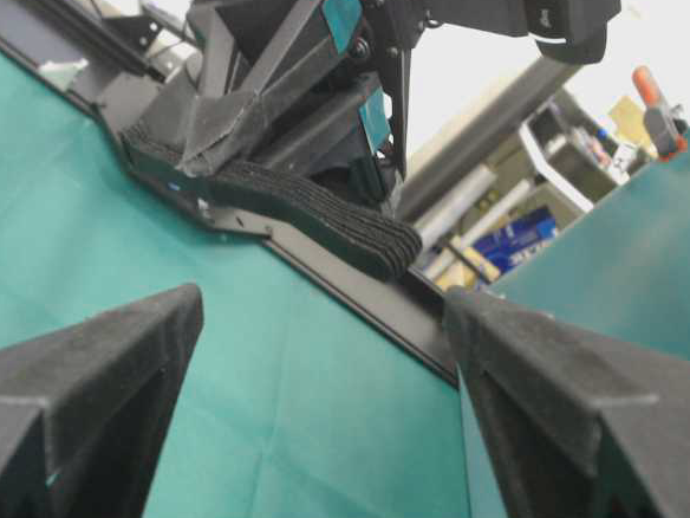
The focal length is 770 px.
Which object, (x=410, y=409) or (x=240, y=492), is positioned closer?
(x=240, y=492)

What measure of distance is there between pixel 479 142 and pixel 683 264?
1.990 m

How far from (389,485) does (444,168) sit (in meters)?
2.159

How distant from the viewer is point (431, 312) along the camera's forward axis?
0.966m

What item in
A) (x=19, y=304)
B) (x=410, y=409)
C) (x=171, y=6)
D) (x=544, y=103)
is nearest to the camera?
(x=19, y=304)

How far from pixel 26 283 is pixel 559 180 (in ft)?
6.988

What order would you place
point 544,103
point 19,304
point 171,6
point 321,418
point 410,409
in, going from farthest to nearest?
1. point 544,103
2. point 171,6
3. point 410,409
4. point 321,418
5. point 19,304

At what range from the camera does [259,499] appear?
0.529 m

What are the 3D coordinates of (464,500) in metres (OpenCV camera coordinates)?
(0.111, 0.224, 0.705)

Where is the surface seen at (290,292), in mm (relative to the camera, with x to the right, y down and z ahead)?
(-54, 33, 760)

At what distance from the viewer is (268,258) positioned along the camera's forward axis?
78.1 centimetres

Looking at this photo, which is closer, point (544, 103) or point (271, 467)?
point (271, 467)

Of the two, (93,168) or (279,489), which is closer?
(279,489)

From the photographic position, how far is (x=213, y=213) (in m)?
0.732

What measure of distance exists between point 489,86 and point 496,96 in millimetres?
55

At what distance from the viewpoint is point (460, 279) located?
2.660 metres

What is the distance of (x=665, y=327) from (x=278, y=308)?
35.2 cm

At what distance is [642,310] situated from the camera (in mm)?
719

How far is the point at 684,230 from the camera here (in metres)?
0.743

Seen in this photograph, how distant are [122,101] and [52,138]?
12.1cm

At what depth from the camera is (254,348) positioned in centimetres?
65.2

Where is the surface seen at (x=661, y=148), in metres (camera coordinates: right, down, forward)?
(0.345, -0.120, 0.841)

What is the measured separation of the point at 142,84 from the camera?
829 mm
